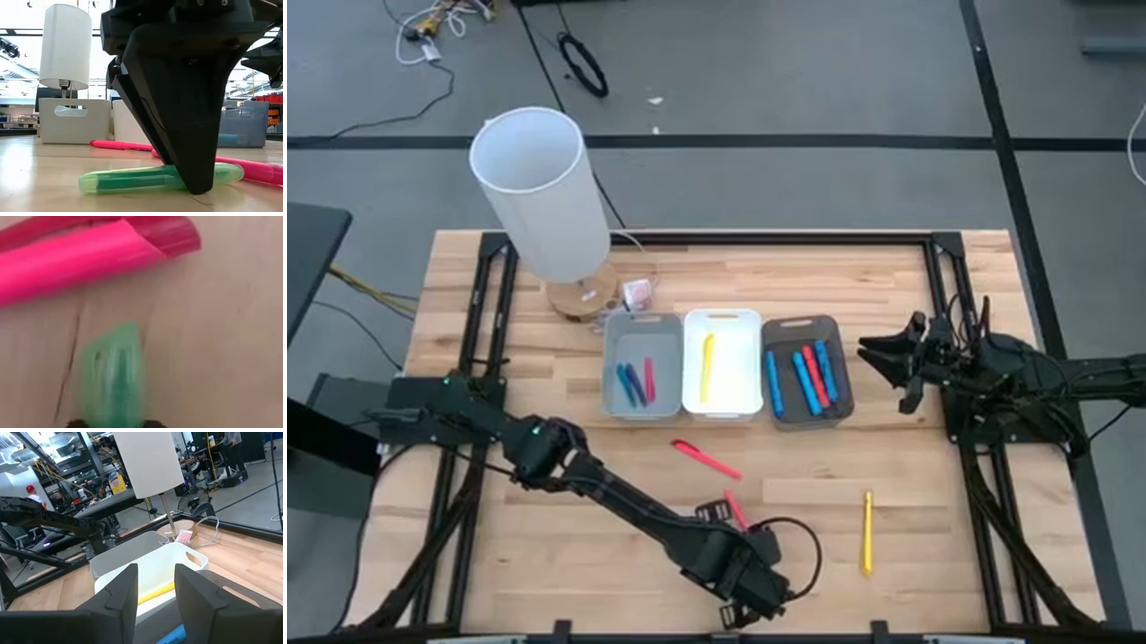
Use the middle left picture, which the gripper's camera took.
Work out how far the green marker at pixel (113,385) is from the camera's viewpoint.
Somewhere near 10.1 centimeters.
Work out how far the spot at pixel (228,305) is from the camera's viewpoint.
Somewhere near 10.6 centimeters.
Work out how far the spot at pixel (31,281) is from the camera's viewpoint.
Somewhere near 8.9 centimeters.
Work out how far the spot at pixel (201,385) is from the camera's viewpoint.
Somewhere near 10.6 centimeters.
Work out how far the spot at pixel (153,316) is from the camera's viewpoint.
Somewhere near 10.3 centimeters.
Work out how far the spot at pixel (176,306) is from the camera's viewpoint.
Somewhere near 10.4 centimeters.
